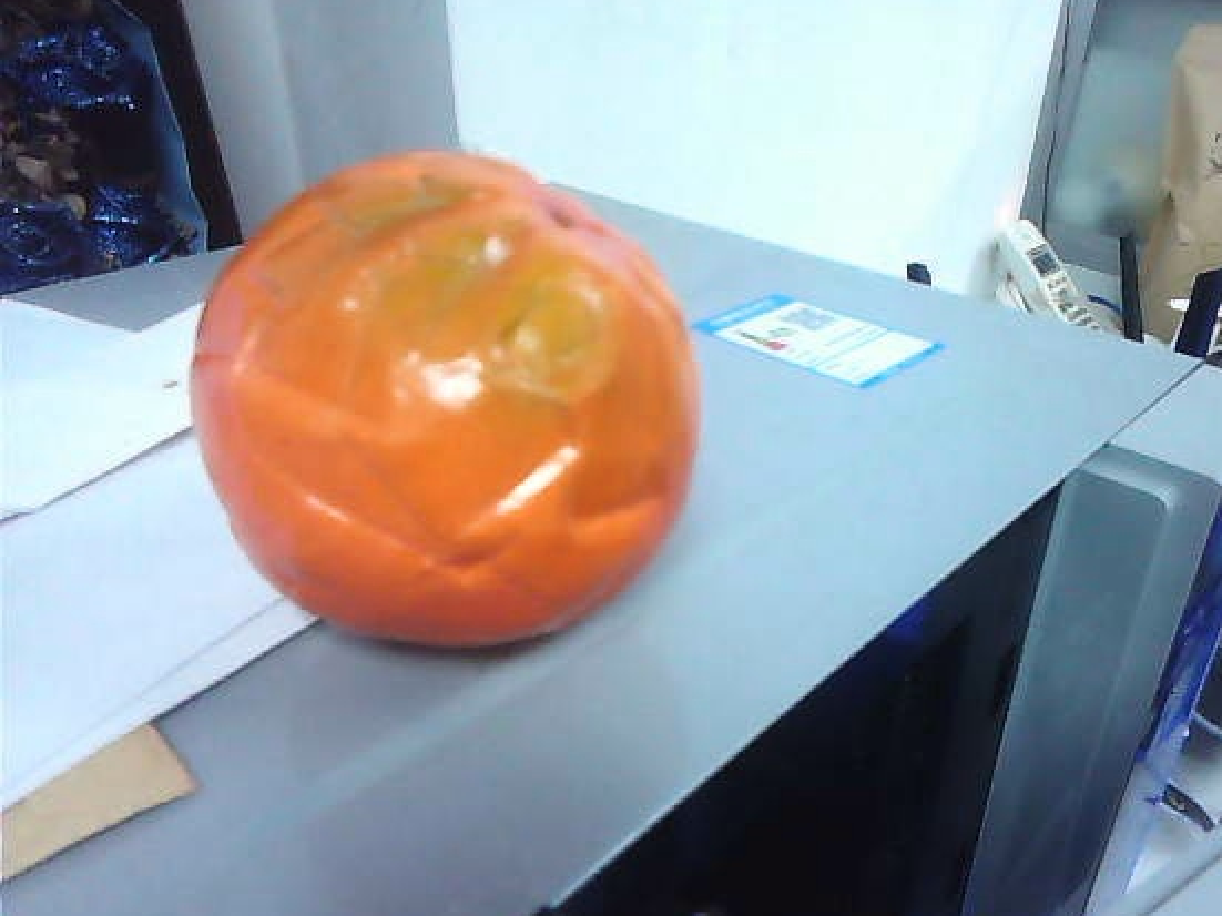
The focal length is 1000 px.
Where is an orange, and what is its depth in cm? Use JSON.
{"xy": [446, 393], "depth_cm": 13.3}
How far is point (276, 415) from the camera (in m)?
0.130
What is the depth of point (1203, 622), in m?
0.289
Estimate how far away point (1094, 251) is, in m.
1.077
